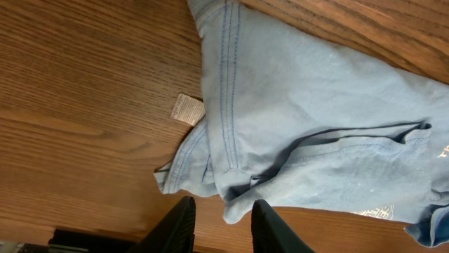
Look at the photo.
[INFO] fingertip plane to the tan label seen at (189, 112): 11.1 centimeters.
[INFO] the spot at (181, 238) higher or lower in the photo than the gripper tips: Lower.
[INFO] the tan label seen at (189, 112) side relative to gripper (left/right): Left.
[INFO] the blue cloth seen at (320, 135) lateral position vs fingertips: Right: 7.9 centimeters.
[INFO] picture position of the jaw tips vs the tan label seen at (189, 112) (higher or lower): Lower.
